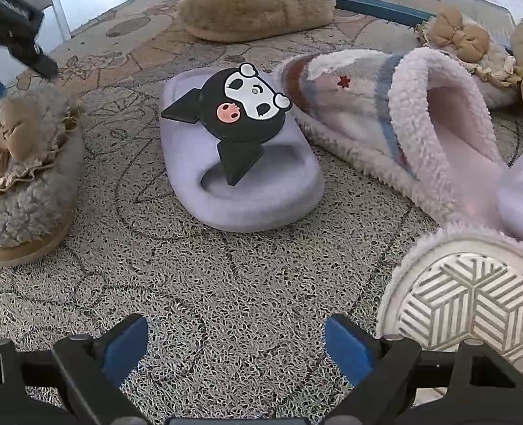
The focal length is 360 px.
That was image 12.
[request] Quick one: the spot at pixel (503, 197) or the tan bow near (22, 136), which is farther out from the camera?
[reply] the tan bow near (22, 136)
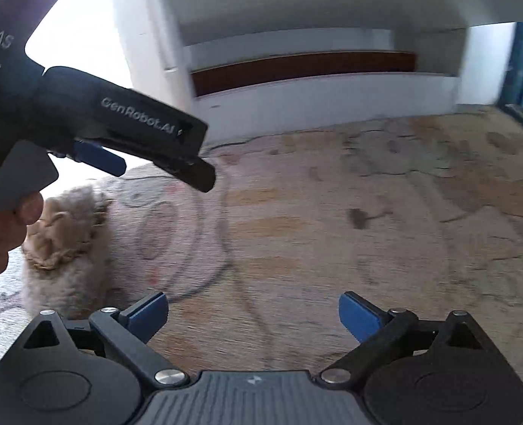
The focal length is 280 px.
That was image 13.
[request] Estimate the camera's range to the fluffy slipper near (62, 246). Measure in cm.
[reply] approximately 21.9 cm
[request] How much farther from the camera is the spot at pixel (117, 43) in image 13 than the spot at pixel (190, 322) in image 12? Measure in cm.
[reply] 15.7 cm
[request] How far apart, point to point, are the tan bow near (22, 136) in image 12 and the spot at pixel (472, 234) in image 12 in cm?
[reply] approximately 28.3 cm
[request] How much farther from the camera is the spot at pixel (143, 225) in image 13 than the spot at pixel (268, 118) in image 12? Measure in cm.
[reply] 6.9 cm
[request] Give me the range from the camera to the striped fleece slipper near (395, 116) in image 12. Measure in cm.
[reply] approximately 22.0 cm
